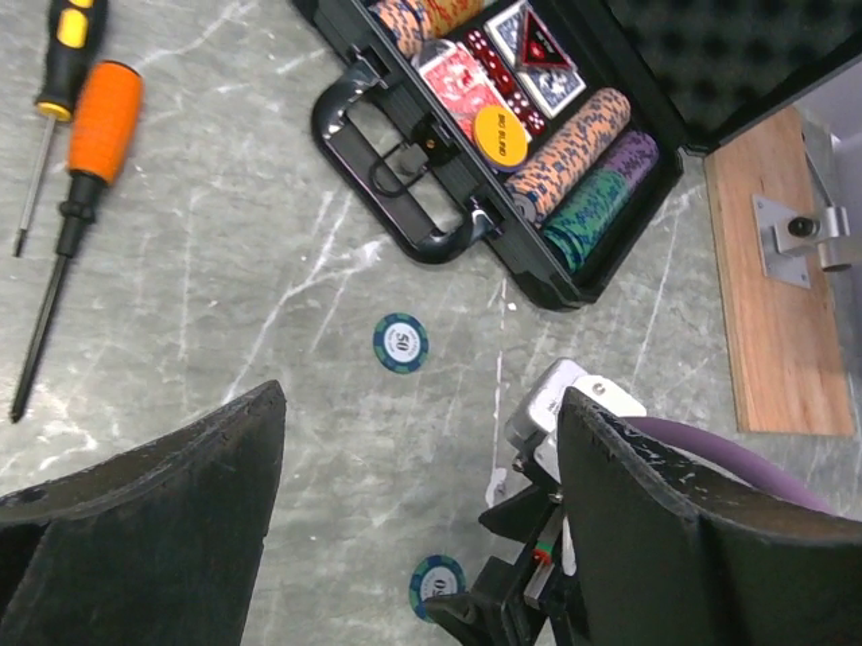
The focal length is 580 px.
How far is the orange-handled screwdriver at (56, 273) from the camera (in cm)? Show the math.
Actual size ≈ 18.4 cm
Endpoints: (12, 418), (122, 65)
Size in the image = √((122 − 12)² + (418 − 65)²) = 370 px
Depth = focal length × actual size ÷ size in the image = 580 × 18.4 ÷ 370 = 28.8 cm
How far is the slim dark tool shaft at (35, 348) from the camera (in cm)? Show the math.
Actual size ≈ 8.1 cm
Endpoints: (13, 422), (64, 256)
Size in the image = √((64 − 13)² + (422 − 256)²) = 174 px
Depth = focal length × actual size ÷ size in the image = 580 × 8.1 ÷ 174 = 27.0 cm
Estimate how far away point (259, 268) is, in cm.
34.2
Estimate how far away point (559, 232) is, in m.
0.424
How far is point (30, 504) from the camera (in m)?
0.072
